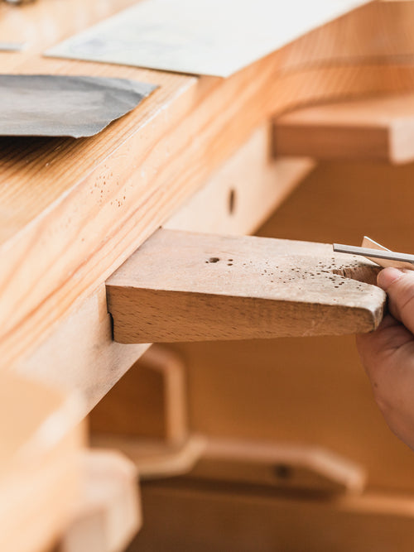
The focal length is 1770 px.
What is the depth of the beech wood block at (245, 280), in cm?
57.9
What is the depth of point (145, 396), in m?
1.00
